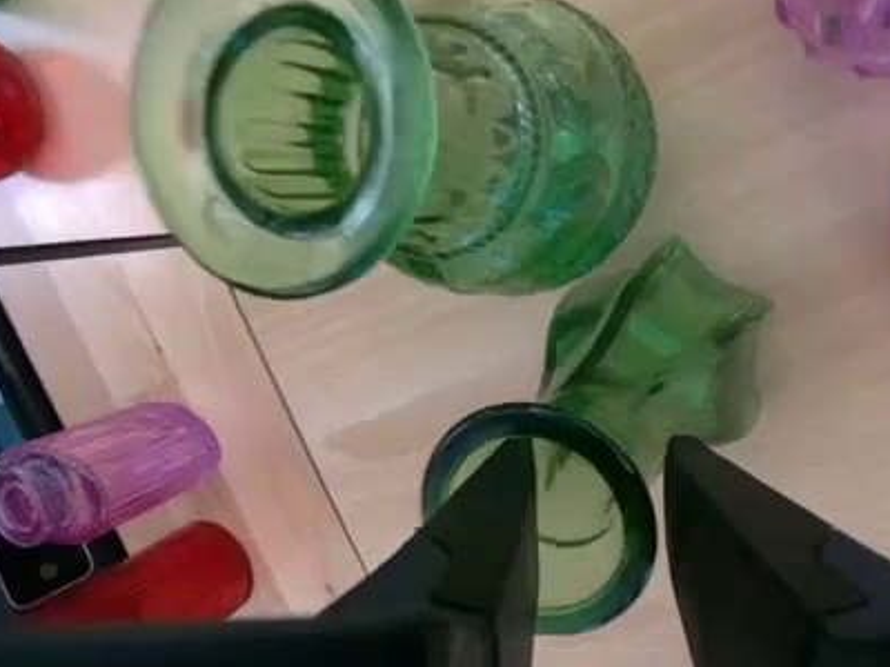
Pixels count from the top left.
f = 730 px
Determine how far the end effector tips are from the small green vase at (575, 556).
1.3 cm.
